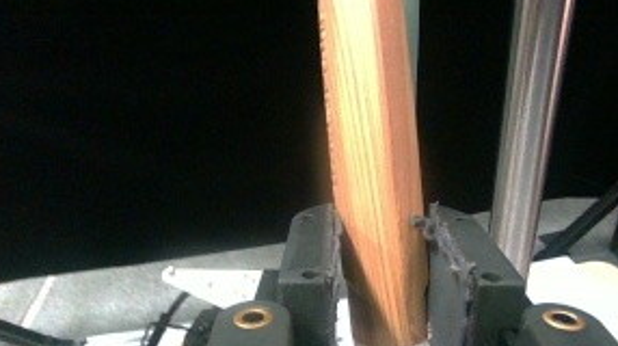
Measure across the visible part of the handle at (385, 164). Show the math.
Real size: about 2.1 cm
Edge pixels: (331, 168), (420, 162)
Size in pixels = sqrt((420 - 331)^2 + (168 - 162)^2) = 89 px
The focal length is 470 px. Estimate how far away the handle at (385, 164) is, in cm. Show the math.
Distance = focal length * real size / size in pixels = 470 * 2.1 / 89 = 11.1 cm
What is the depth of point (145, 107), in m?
1.131
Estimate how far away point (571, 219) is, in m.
1.574
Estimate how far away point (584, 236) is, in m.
1.585
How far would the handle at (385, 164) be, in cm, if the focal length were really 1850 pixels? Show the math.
Distance = focal length * real size / size in pixels = 1850 * 2.1 / 89 = 43.7 cm
